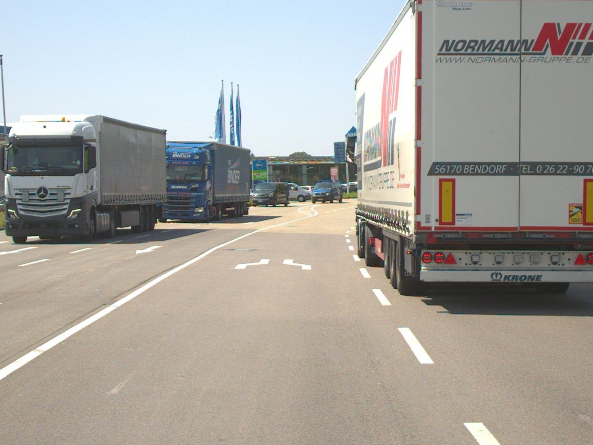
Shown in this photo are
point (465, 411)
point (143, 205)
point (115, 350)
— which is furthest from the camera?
point (143, 205)

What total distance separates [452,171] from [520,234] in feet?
3.55

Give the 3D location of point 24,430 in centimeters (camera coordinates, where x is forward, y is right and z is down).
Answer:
(859, -169, 128)

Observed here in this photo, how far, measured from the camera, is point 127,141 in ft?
152

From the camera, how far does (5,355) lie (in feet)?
41.4

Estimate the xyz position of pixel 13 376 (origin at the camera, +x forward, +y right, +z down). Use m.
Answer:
(11.11, -2.28, 1.23)

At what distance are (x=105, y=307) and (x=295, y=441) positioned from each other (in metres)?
9.54

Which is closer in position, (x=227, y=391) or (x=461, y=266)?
(x=227, y=391)

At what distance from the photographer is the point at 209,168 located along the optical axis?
69299mm

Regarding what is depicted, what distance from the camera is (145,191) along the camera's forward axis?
49.4 metres

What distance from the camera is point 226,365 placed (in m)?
12.0

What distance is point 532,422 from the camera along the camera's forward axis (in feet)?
30.2

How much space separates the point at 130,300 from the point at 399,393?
8.28m

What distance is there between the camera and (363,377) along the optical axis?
1151 cm

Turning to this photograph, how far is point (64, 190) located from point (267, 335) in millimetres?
27893

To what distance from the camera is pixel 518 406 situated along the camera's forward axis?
32.3 ft

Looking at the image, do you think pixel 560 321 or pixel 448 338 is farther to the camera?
pixel 560 321

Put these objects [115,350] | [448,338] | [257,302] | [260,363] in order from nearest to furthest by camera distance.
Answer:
[260,363]
[115,350]
[448,338]
[257,302]

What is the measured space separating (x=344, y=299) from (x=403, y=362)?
23.4 feet

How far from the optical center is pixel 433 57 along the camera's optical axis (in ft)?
53.3

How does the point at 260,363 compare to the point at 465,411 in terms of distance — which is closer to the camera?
the point at 465,411

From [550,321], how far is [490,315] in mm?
946

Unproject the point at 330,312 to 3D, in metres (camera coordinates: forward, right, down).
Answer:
(17.15, 0.42, 1.11)
